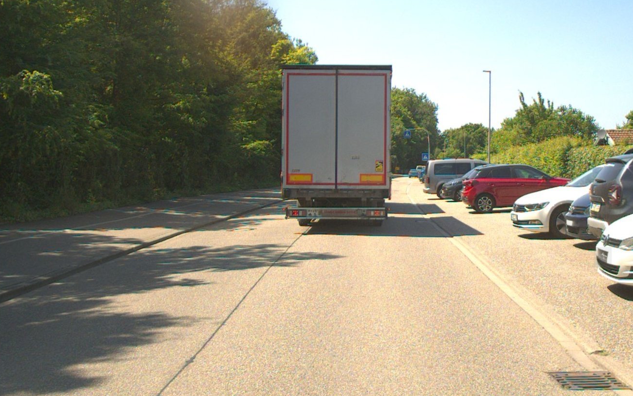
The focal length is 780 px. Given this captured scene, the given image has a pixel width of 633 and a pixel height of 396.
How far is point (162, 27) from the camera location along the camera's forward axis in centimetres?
3014

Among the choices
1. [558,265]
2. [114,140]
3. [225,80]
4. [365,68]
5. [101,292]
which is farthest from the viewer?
[225,80]

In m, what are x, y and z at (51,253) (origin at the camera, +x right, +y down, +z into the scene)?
(-4.57, 0.91, 13.93)

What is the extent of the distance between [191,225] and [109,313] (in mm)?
12595

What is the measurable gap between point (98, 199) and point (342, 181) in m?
13.5

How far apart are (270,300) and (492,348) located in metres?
3.07

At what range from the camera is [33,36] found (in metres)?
25.7

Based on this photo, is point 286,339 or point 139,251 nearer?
point 286,339

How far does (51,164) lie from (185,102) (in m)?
11.4

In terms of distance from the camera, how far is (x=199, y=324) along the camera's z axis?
7.70 metres

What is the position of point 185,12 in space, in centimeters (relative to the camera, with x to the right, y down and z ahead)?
(-606, -819, 3648)

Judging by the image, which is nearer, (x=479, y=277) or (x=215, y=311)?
(x=215, y=311)

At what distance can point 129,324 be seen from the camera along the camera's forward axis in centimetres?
789

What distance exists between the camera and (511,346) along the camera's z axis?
6701 mm

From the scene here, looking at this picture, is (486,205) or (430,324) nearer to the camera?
(430,324)

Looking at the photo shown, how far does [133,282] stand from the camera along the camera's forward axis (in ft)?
36.2

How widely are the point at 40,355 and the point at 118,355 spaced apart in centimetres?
65

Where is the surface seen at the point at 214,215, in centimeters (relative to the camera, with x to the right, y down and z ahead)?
(-318, 53, 2482)

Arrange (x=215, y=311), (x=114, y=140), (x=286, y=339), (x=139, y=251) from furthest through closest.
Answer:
(x=114, y=140) > (x=139, y=251) > (x=215, y=311) > (x=286, y=339)

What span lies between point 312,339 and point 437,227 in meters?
12.8

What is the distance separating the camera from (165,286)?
34.0 ft

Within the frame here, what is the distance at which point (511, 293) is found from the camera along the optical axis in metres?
9.44

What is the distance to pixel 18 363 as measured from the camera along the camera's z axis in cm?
651
